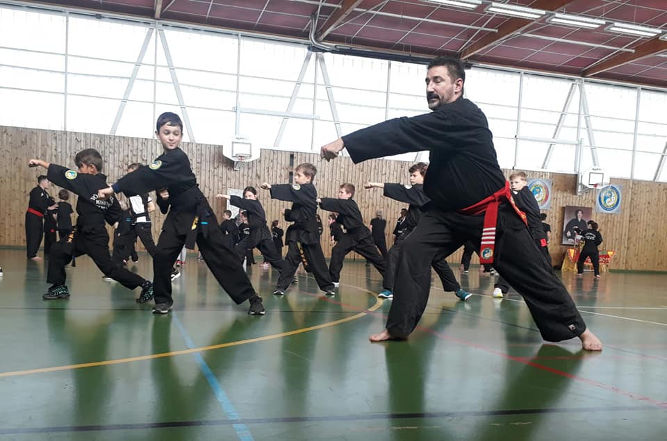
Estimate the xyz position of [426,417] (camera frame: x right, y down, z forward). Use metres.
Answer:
(0.38, 0.81, 2.24)

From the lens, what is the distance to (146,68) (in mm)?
15742

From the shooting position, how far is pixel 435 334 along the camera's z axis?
13.7 ft

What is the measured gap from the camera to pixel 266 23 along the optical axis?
16.1 meters

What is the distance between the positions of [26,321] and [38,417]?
2.32 metres

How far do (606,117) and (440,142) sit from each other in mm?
18916

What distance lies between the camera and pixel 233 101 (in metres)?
16.6

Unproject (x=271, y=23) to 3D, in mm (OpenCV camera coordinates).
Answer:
(-1836, -5827, 16078)

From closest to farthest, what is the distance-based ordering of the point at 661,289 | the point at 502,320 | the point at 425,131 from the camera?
1. the point at 425,131
2. the point at 502,320
3. the point at 661,289

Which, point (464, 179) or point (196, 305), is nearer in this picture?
point (464, 179)

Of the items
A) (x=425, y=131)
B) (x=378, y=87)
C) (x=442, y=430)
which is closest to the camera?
(x=442, y=430)

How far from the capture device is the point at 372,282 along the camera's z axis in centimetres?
939

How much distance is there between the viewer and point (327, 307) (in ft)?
18.2

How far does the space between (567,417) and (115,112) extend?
15.8m

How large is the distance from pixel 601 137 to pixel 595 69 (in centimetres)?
248

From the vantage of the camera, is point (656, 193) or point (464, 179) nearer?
point (464, 179)

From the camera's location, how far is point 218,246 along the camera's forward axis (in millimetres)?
4754

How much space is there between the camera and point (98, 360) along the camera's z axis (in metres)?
2.97

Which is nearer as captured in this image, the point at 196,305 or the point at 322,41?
the point at 196,305

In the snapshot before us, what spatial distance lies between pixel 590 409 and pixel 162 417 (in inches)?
72.1

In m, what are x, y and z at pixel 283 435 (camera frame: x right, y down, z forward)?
(-0.18, 0.78, 1.97)

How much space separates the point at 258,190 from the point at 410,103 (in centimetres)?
583

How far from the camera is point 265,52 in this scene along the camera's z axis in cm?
1680
